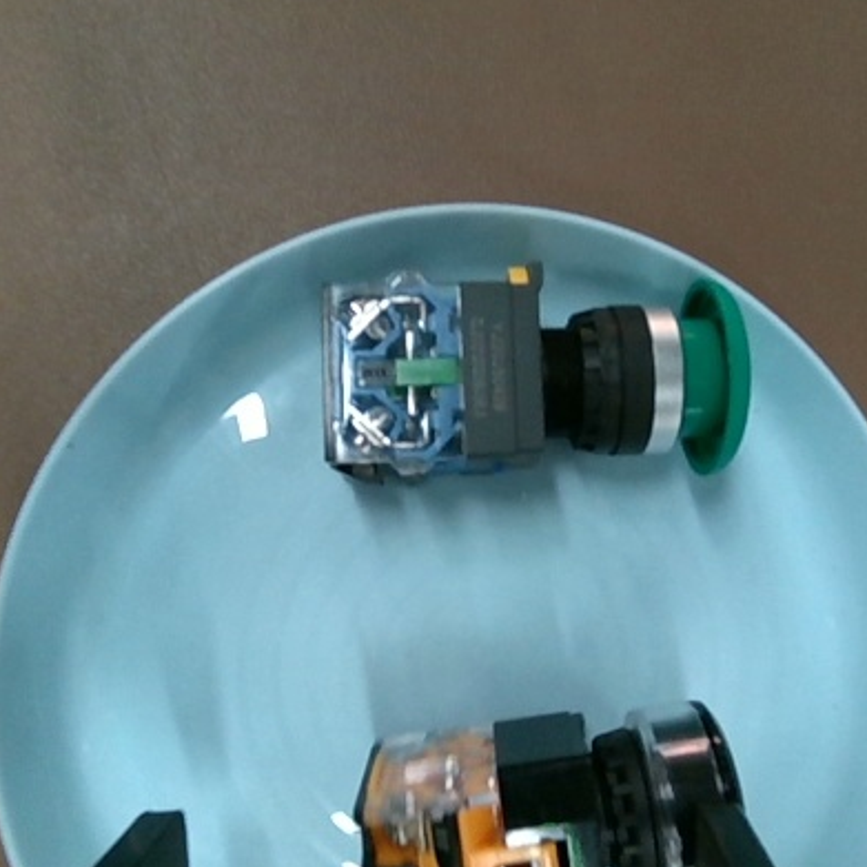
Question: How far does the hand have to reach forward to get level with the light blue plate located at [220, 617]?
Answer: 0.014 metres

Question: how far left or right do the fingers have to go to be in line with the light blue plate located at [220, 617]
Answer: left: 0.047 metres

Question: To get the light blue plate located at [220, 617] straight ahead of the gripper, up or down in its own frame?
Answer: up

